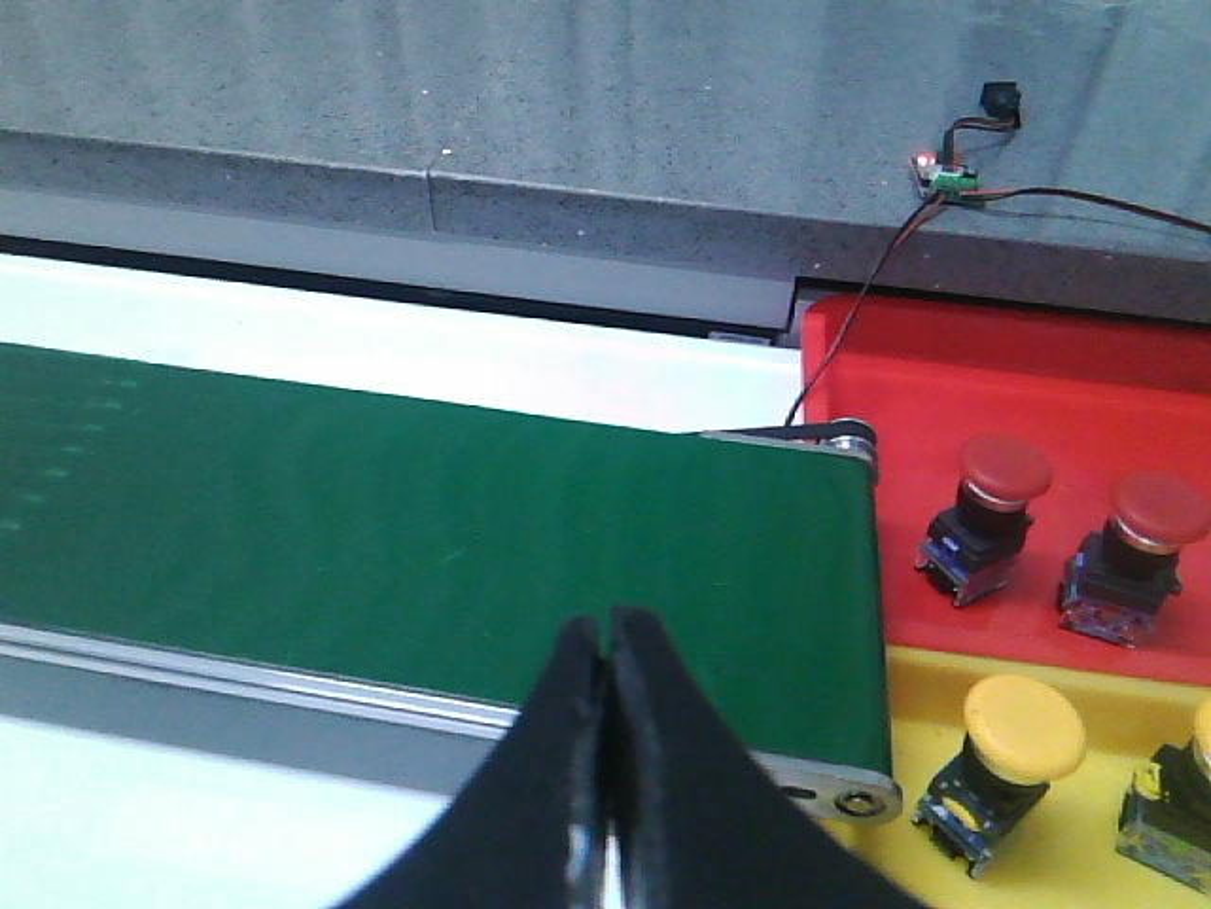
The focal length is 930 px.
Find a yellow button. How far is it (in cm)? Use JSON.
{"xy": [1024, 728], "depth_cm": 30.9}
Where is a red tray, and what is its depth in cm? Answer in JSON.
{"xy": [1107, 392], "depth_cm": 56.3}
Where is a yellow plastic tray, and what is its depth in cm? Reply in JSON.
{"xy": [1056, 860], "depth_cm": 35.6}
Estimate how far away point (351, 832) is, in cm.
35.5
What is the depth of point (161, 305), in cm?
60.7
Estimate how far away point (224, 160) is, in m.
0.555
